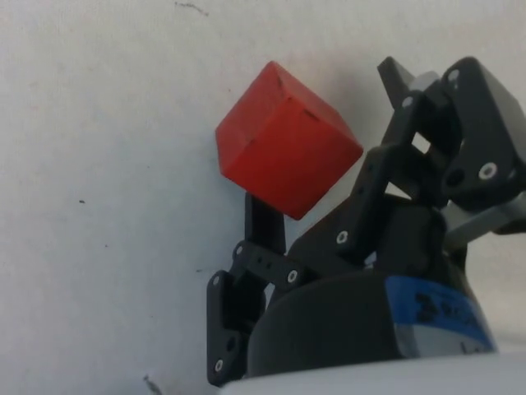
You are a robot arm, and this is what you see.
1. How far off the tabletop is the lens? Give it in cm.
Roughly 24.9cm.
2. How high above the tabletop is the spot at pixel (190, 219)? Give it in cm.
Roughly 0.0cm.
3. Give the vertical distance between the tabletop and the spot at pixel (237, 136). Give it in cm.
Roughly 3.2cm.
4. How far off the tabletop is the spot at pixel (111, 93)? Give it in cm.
Roughly 0.0cm.
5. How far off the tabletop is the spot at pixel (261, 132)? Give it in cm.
Roughly 4.7cm.
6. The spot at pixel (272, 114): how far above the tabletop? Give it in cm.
Roughly 4.5cm.
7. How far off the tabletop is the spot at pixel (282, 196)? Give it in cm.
Roughly 4.8cm.
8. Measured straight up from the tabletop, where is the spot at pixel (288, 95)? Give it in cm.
Roughly 4.3cm.
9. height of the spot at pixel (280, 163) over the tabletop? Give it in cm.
Roughly 4.8cm.
